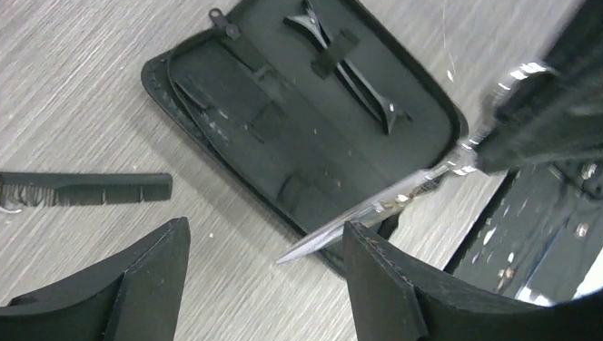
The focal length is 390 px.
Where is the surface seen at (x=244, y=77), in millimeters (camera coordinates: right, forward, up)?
(-45, 307, 73)

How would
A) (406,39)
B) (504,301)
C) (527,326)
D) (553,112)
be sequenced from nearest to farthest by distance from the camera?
1. (527,326)
2. (504,301)
3. (553,112)
4. (406,39)

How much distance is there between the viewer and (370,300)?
0.360 ft

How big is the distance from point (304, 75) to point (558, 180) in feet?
0.834

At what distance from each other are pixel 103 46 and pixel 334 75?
183 mm

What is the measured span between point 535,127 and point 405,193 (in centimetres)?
5.6

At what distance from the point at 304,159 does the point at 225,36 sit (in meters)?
0.114

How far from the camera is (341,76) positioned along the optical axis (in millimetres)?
319

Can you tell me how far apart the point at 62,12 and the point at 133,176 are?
139 millimetres

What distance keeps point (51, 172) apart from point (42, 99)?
0.056m

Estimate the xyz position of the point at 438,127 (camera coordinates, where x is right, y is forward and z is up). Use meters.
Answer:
(0.112, 0.333, 0.035)

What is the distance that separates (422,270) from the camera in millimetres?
95

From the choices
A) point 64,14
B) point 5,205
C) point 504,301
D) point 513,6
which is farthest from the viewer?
point 513,6

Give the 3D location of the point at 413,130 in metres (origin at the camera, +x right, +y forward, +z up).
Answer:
(0.091, 0.331, 0.033)

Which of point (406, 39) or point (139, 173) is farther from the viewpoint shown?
point (406, 39)

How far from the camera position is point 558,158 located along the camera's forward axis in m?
0.169

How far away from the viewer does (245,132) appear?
0.921 ft

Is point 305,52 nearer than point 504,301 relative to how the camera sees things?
No

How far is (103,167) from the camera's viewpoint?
0.934 feet

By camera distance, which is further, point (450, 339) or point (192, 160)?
point (192, 160)

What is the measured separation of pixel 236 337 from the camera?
29.6 centimetres

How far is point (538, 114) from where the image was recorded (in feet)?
0.508

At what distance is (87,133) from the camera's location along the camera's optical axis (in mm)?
284
